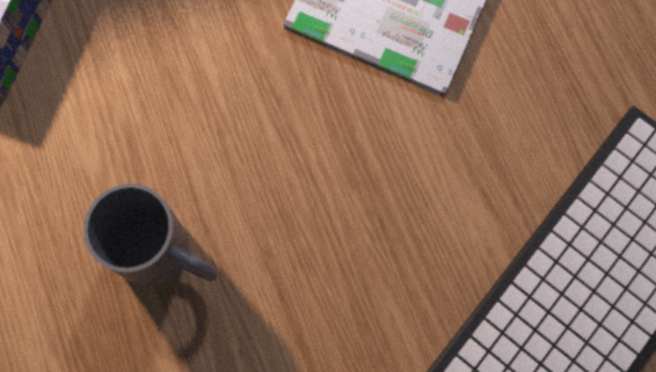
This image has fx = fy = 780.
measured distance the mug at pixel (138,236) to the keyboard at pixel (592,292) - 38cm
viewer distance to the mug at pixel (138,236) - 66cm
spatial distance the point at (513,283) to the point at (320,198) - 18cm
